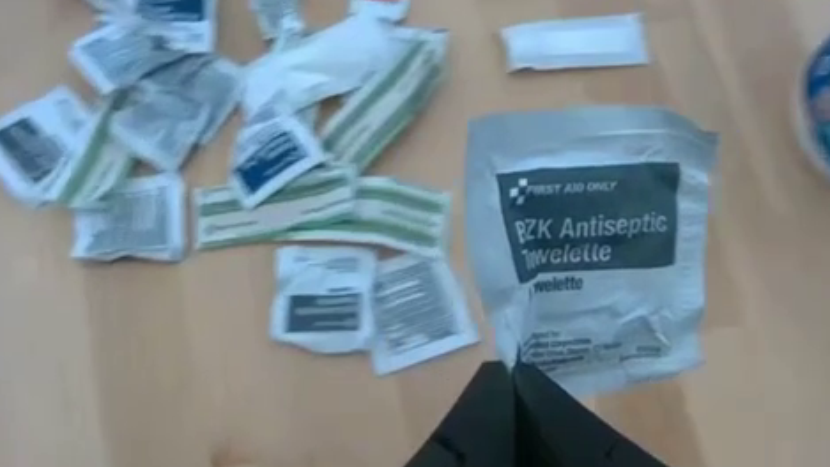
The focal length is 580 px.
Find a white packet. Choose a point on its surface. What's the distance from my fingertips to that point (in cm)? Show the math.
Where the fingertips would meet: pixel (510, 404), depth: about 10.9 cm
White packet: pixel (600, 41), depth: about 33.1 cm
Ahead = object depth - fingertip depth = 33.1 - 10.9 = 22.2 cm
Right of the fingertips: about 7.4 cm
Down from the fingertips: about -17.1 cm
Distance = sqrt(ahead^2 + right^2 + down^2) = sqrt(22.2^2 + 7.4^2 + (-17.1)^2) = 29.0 cm
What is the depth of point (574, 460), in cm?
6.9
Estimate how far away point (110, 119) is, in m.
0.301
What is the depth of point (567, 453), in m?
0.071
